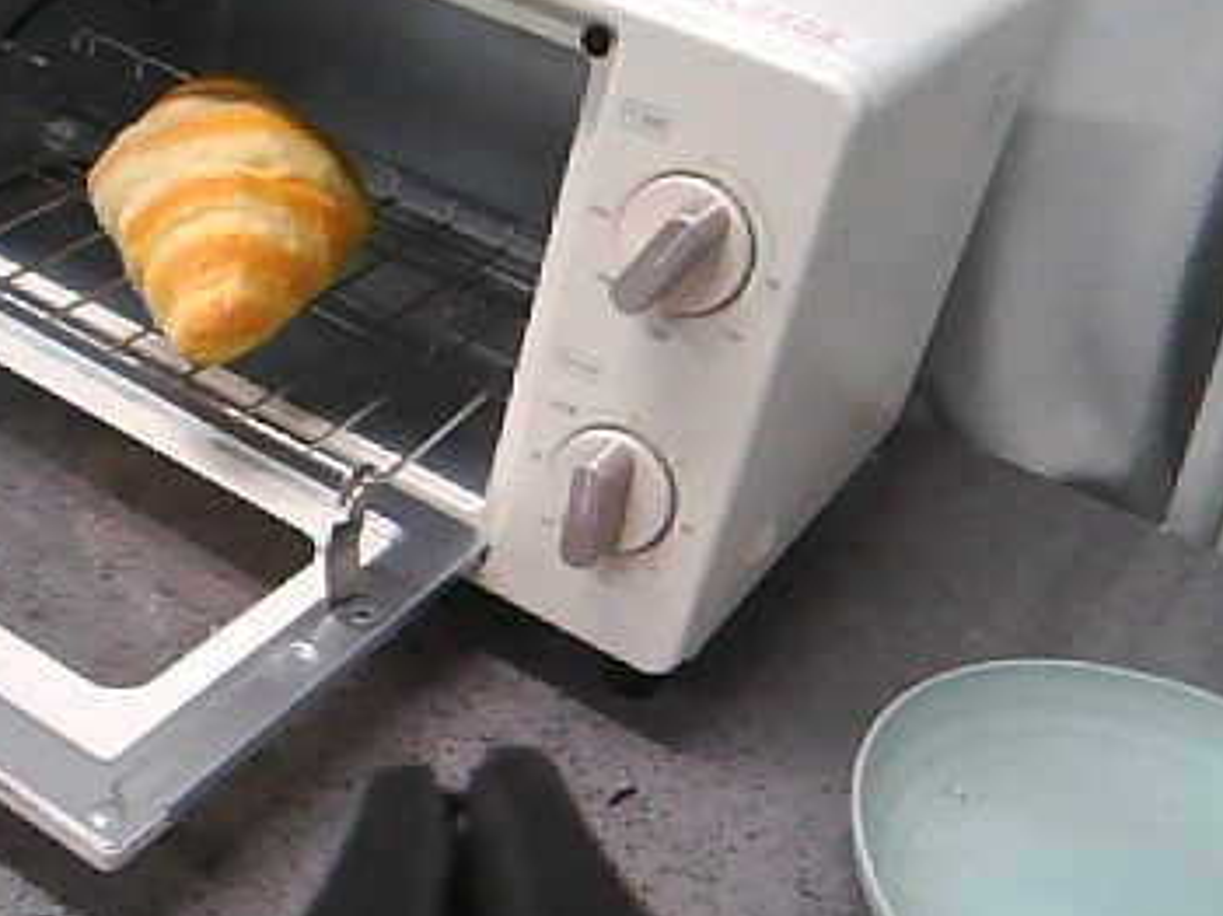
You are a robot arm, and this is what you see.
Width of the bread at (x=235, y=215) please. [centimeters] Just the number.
7.2

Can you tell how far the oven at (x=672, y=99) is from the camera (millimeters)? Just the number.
414

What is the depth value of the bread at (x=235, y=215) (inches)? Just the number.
19.2

